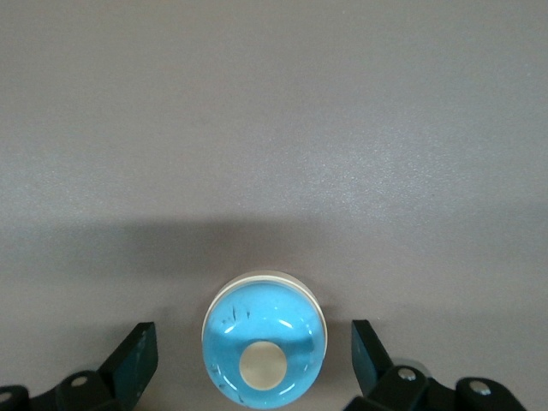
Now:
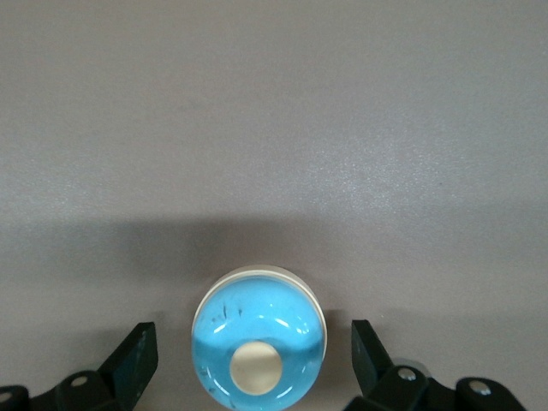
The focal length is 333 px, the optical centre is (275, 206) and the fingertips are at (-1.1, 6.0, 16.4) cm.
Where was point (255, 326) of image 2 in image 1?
[262, 327]
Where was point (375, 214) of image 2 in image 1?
[372, 223]
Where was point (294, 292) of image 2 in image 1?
[297, 296]
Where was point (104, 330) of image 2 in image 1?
[111, 327]
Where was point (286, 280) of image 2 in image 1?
[289, 285]
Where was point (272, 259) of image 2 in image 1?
[277, 265]
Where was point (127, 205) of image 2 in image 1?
[136, 211]
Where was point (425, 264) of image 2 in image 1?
[418, 269]
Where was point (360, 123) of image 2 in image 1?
[359, 138]
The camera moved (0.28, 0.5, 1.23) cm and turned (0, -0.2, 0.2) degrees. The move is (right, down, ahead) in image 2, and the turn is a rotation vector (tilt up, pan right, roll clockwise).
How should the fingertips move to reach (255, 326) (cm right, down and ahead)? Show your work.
In image 1: (262, 327)
Lens distortion: small
With the camera's turn undone = (262, 327) rotated by (0, 0.2, -0.2) degrees = (264, 327)
Parallax in x = 264 − 255 = 9 px, too small to triangulate
Depth by eye ≈ 13.2 cm
Right of the camera = (x − centre x) × depth ÷ focal length = (255 − 275) × 13.2 ÷ 333 = -0.8 cm
Down from the camera = (y − centre y) × depth ÷ focal length = (326 − 206) × 13.2 ÷ 333 = 4.8 cm
From the fingertips = (right, down, depth) − fingertips = (-0.8, 4.8, 13.2) − (-1.1, 6.0, 16.4) = (0.3, -1.2, -3.2) cm
Would closing now pinch that exact spot? maybe
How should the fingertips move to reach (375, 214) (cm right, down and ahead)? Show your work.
In image 1: (372, 223)
Lens distortion: small
With the camera's turn undone = (372, 223) rotated by (0, 0.2, -0.2) degrees = (373, 223)
Parallax in y = 223 − 214 = 9 px, too small to triangulate
Depth by eye ≈ 16.5 cm
Right of the camera = (x − centre x) × depth ÷ focal length = (375 − 275) × 16.5 ÷ 333 = 5.0 cm
Down from the camera = (y − centre y) × depth ÷ focal length = (214 − 206) × 16.5 ÷ 333 = 0.4 cm
From the fingertips = (right, down, depth) − fingertips = (5.0, 0.4, 16.5) − (-1.1, 6.0, 16.4) = (6.1, -5.6, 0.1) cm
Would closing now pinch that exact spot? no
